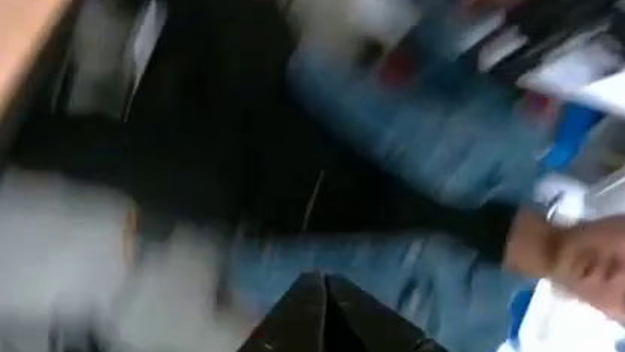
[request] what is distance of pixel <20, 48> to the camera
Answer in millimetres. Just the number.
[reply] 316
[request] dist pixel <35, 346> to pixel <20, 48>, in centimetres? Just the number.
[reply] 29.0
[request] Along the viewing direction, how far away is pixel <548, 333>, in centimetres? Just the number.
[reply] 158.7
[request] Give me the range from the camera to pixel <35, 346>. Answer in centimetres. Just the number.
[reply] 44.1
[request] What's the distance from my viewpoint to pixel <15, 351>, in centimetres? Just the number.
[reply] 41.5
